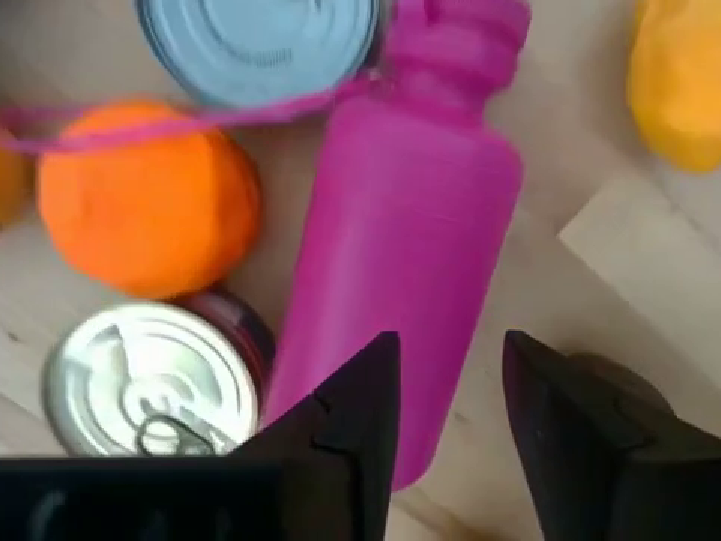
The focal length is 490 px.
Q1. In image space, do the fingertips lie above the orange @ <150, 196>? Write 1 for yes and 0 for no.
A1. 0.

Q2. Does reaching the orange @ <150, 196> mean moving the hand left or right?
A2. The orange @ <150, 196> is positioned to the gripper's left.

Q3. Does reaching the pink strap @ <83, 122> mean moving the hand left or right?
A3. The pink strap @ <83, 122> is positioned to the gripper's left.

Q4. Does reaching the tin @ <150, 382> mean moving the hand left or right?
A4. The tin @ <150, 382> is positioned to the gripper's left.

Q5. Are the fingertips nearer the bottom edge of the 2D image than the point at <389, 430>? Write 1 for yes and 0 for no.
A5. 0.

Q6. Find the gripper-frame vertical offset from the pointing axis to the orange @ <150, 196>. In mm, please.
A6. In the tool frame, the vertical correction needed to align with the orange @ <150, 196> is 21mm up.

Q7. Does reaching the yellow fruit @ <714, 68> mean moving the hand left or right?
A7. The yellow fruit @ <714, 68> is positioned to the gripper's right.

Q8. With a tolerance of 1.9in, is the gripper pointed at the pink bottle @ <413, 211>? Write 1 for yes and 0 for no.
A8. 1

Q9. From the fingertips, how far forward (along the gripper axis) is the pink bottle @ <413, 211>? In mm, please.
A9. Projected onto the approach axis, the distance from the fingertips to the pink bottle @ <413, 211> comes to 53mm.

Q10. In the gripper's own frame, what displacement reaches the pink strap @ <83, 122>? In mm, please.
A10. Measured from the fingertips in the gripper's own frame, the pink strap @ <83, 122> lies 120mm left, 44mm up and 72mm forward.

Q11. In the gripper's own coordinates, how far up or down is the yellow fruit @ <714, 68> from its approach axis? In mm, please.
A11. For the arm to point straight at the yellow fruit @ <714, 68>, its up/down shift in gripper coordinates is 61mm up.

